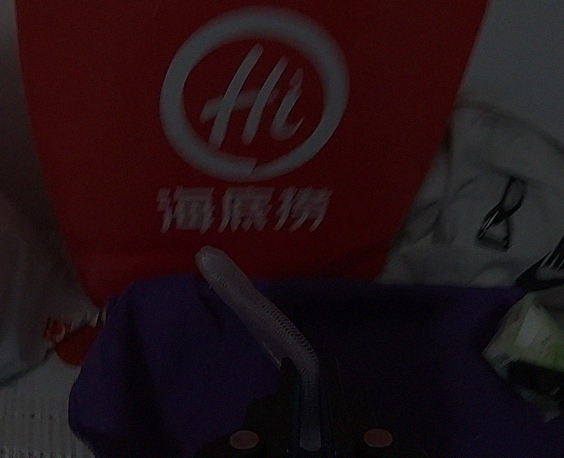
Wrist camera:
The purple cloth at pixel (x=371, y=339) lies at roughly 0.251 metres from the camera.
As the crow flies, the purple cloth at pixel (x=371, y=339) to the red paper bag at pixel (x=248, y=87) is 0.193 metres.
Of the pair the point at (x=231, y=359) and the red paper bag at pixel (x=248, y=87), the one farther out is the point at (x=231, y=359).
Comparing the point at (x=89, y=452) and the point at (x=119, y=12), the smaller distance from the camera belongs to the point at (x=119, y=12).
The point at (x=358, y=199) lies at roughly 0.210 metres from the camera.
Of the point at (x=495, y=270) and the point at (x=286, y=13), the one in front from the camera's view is the point at (x=286, y=13).
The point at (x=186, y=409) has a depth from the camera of 0.192 metres.
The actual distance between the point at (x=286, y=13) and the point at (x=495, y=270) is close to 0.263 metres.
